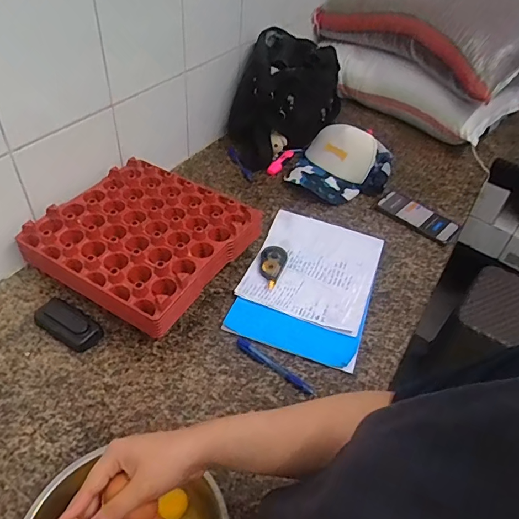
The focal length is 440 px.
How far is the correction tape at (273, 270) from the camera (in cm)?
78.3
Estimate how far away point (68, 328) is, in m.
0.652
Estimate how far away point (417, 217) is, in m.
0.933
